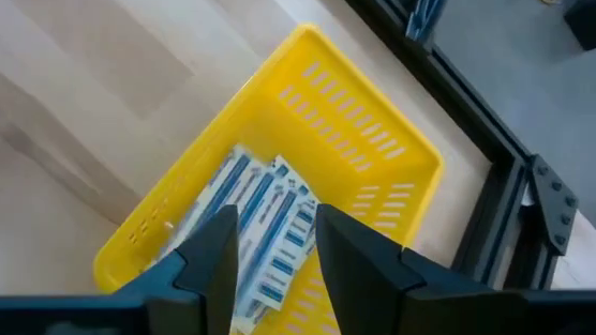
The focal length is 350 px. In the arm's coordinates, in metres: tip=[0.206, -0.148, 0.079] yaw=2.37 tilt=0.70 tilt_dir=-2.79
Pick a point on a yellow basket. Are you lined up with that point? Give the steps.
Yellow basket: at (382, 156)
Spot straight below the gripper: (215, 236)
Gap right in the picture ≈ 0.097 m
Gap up in the picture ≈ 0.048 m
Picture right, in the arm's axes = (cos(yaw), sin(yaw)) = (cos(2.37), sin(2.37)) = (-0.717, 0.697)
Picture up, in the arm's axes = (-sin(yaw), cos(yaw)) = (-0.697, -0.717)
Move = gap right × picture right + gap up × picture up = 0.097 × (-0.717, 0.697) + 0.048 × (-0.697, -0.717) = (-0.103, 0.033) m
Goal = tip + move = (0.206, -0.148) + (-0.103, 0.033) = (0.103, -0.115) m
Length of the move = √((-0.103)² + 0.033²) = 0.108 m
Lined up (within 0.02 m)? 0.108 ≥ 0.02, so no
